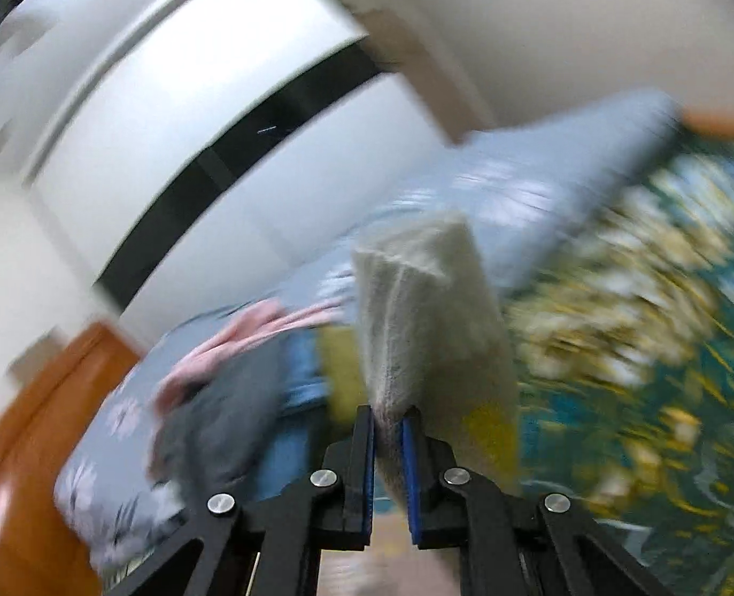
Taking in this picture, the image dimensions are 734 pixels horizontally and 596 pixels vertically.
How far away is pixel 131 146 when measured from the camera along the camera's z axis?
1364 millimetres

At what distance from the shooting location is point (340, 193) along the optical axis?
5.496 ft

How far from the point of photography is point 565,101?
1.756 m

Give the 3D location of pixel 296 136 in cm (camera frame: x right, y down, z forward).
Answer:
(-37.2, -85.1, 154.3)

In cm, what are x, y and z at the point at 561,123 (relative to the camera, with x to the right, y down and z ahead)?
(49.8, -47.5, 66.3)

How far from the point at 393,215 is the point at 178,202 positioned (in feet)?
4.088

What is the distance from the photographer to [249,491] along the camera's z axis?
1.207 feet

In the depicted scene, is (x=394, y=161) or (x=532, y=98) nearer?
(x=394, y=161)

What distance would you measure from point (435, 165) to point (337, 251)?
56.1 cm

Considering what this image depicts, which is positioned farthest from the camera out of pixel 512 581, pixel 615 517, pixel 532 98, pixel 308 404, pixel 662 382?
pixel 532 98

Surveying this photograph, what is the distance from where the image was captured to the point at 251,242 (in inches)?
66.26

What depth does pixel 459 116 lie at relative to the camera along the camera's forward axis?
9.684ft

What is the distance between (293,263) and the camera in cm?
175.3

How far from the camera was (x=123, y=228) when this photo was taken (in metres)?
1.507

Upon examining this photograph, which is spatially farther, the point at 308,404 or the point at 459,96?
the point at 459,96

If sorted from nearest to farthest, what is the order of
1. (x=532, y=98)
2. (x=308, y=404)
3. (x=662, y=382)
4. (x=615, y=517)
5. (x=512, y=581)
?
(x=512, y=581) → (x=615, y=517) → (x=662, y=382) → (x=308, y=404) → (x=532, y=98)

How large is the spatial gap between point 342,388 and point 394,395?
313 mm

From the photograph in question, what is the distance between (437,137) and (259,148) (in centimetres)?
95.4

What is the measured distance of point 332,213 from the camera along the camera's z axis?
1.704 m

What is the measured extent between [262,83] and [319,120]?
15.27 inches

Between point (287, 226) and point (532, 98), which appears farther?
point (532, 98)

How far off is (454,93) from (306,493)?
11.892ft

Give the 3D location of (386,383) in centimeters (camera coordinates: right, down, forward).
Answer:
(0.7, 2.9, 11.0)
